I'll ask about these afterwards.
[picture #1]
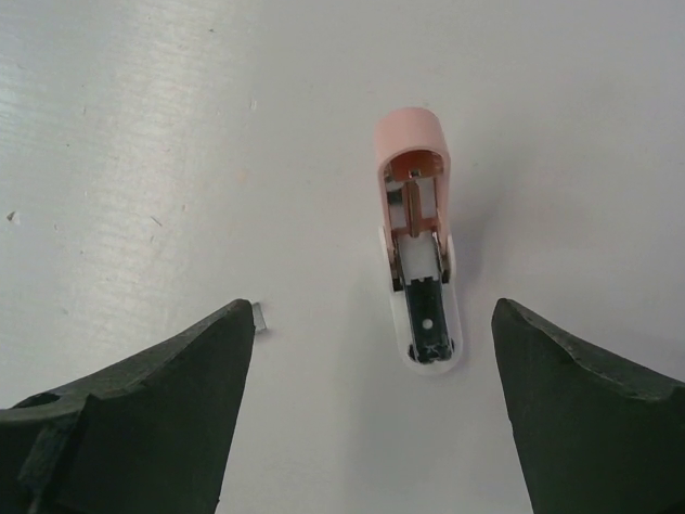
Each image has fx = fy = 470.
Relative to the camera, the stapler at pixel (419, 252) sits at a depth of 0.18 m.
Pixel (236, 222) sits 0.20 m from the camera.
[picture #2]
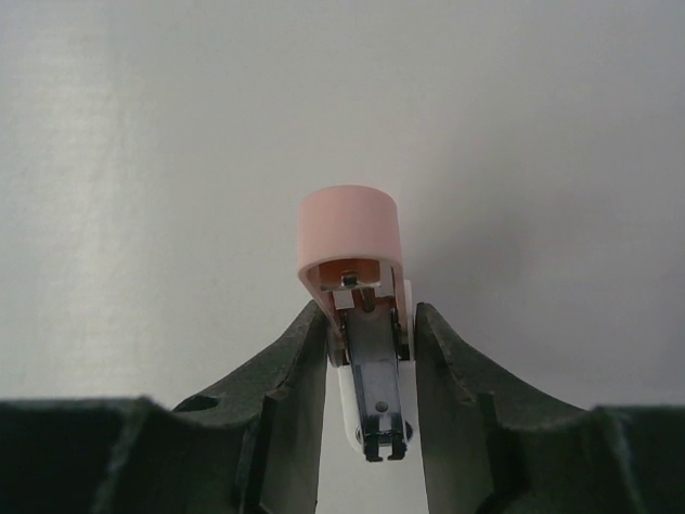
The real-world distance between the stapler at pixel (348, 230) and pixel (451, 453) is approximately 0.05 m.
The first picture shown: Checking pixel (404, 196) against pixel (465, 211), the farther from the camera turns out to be pixel (465, 211).
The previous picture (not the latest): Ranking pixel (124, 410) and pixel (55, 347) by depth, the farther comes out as pixel (55, 347).
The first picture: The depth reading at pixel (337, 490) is 0.21 m.
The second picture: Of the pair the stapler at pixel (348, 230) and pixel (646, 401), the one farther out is pixel (646, 401).
